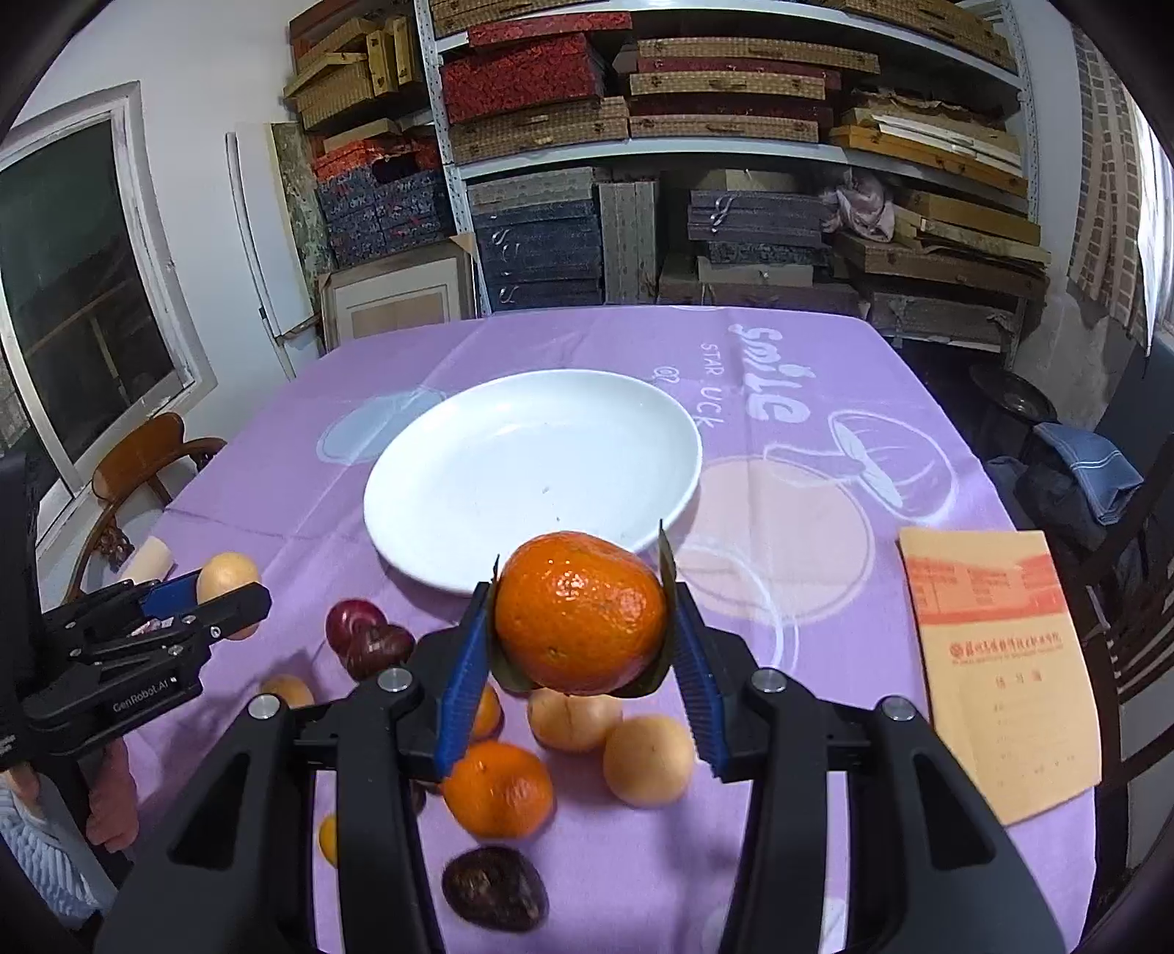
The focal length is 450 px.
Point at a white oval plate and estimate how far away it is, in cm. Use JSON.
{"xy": [515, 459], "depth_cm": 38.4}
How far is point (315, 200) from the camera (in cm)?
126.8
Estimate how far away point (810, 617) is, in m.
0.237
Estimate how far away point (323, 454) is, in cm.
45.9
